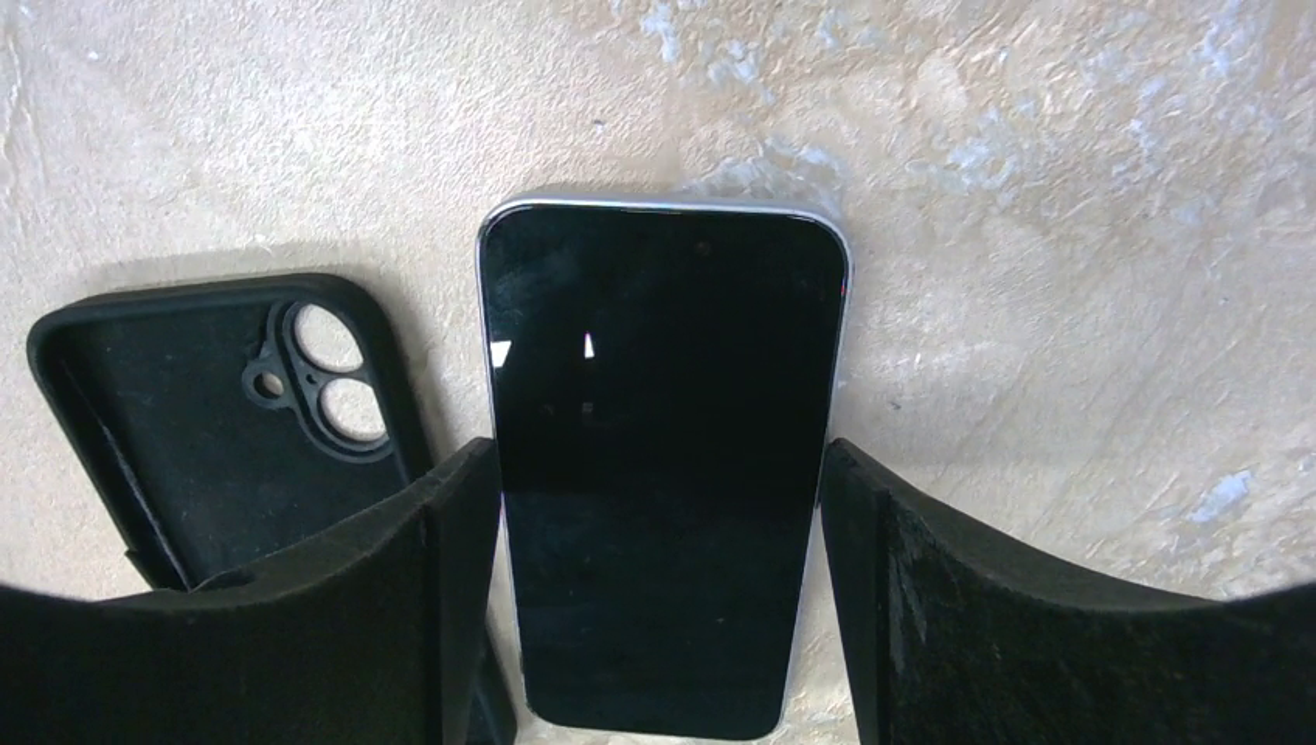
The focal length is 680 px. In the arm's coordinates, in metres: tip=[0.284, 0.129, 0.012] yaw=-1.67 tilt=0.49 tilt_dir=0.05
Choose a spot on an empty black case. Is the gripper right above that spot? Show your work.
Empty black case: pixel (202, 421)
Going straight down, the gripper lands at: (663, 452)
Error right in the image ≈ -0.105 m
Error up in the image ≈ 0.005 m
Image right, in the arm's axes = (cos(yaw), sin(yaw)) = (cos(-1.67), sin(-1.67)) = (-0.099, -0.995)
Image up, in the arm's axes = (-sin(yaw), cos(yaw)) = (0.995, -0.099)
Move = error right × image right + error up × image up = -0.105 × (-0.099, -0.995) + 0.005 × (0.995, -0.099) = (0.015, 0.104) m
Goal = tip + move = (0.284, 0.129) + (0.015, 0.104) = (0.299, 0.233) m
Distance to move = √(0.015² + 0.104²) = 0.105 m
Lined up (within 0.02 m)? 0.105 ≥ 0.02, so no
